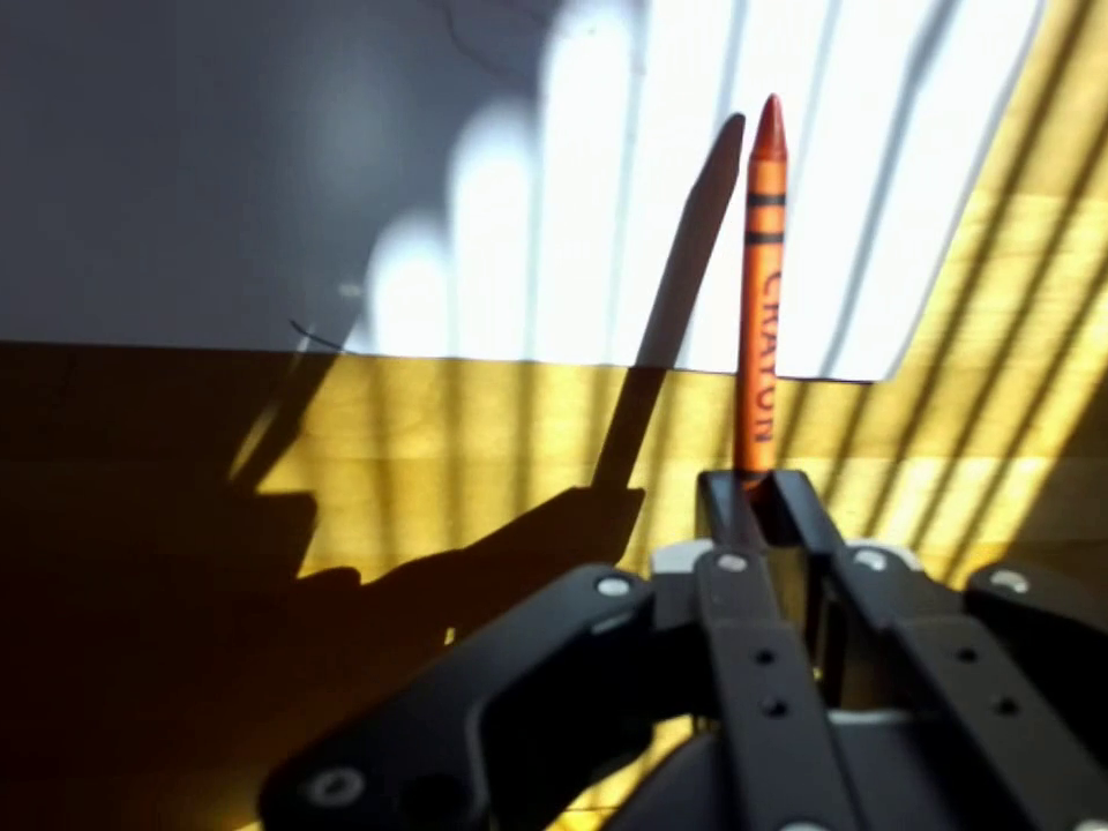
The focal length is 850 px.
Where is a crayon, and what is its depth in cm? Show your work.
Location: (762, 312)
Edges: (752, 483), (770, 95)
Span in pixels = sqrt((770 - 752)**2 + (483 - 95)**2) = 388 px
Physical span ~ 7.0 cm
Distance from the camera = focal length * physical span / span in pixels = 850 * 7.0 / 388 = 15.3 cm
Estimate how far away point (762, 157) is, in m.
0.145
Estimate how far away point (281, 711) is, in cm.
23.3
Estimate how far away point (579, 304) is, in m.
0.168
